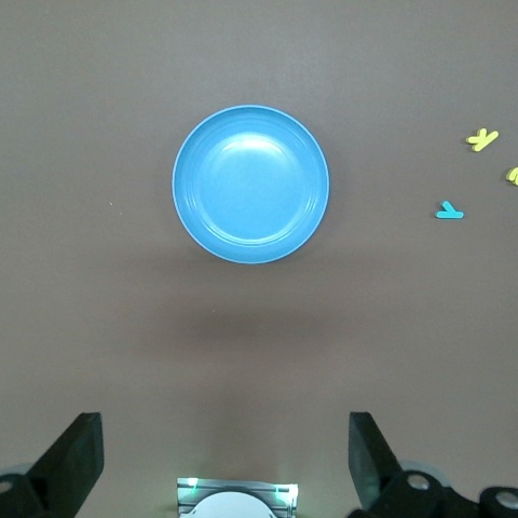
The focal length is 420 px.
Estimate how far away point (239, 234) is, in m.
0.557
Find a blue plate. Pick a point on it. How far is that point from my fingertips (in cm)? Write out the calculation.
Where the fingertips would meet: pixel (227, 421), depth ≈ 16.4 cm
Blue plate: pixel (250, 183), depth ≈ 54.1 cm
Ahead = object depth − fingertip depth = 54.1 − 16.4 = 37.7 cm
Right of the fingertips ≈ 0.7 cm
Down from the fingertips ≈ -16.5 cm
Distance = √(ahead² + right² + down²) = √(37.7² + 0.7² + (-16.5)²) = 41.2 cm
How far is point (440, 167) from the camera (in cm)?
53.6
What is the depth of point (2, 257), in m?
0.581
